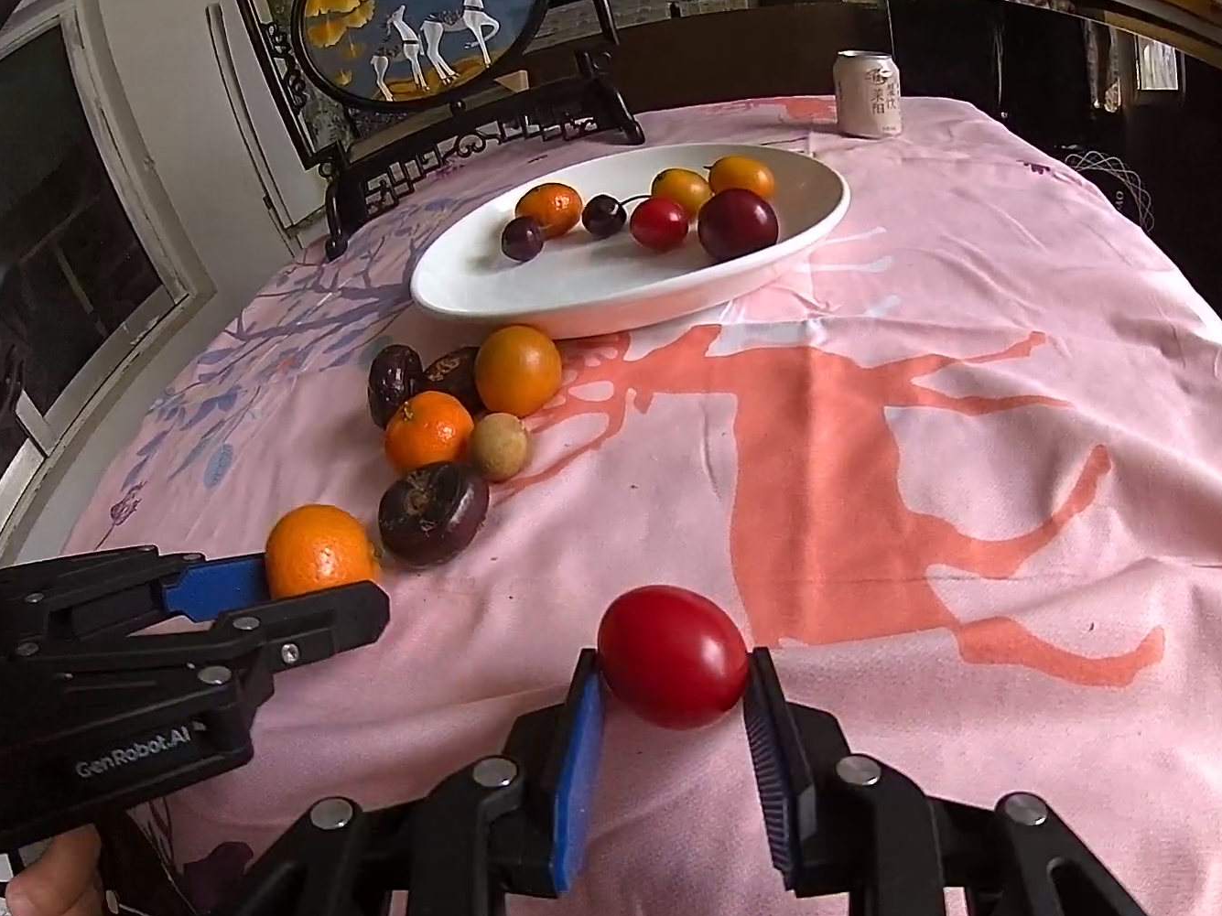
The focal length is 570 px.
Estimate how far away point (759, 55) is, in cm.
88.8
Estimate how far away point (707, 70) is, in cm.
94.1
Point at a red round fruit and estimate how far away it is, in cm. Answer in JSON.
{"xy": [674, 654], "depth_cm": 10.4}
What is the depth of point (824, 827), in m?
0.067
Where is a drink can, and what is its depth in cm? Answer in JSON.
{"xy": [867, 80], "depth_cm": 37.9}
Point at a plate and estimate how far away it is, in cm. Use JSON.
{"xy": [618, 270], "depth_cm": 28.6}
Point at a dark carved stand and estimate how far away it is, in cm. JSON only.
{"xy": [368, 179], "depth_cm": 51.7}
